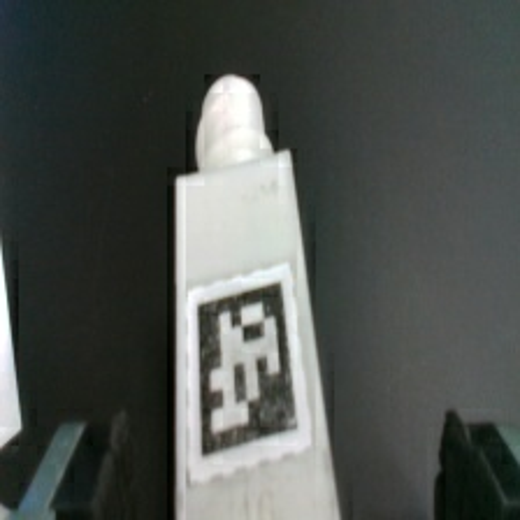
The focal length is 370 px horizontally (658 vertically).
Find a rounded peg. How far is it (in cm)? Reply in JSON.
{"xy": [233, 107], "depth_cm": 10.9}
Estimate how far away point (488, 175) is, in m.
0.127
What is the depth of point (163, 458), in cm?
10.3
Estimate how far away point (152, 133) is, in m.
0.144
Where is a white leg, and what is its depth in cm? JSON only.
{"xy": [242, 314], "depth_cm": 8.1}
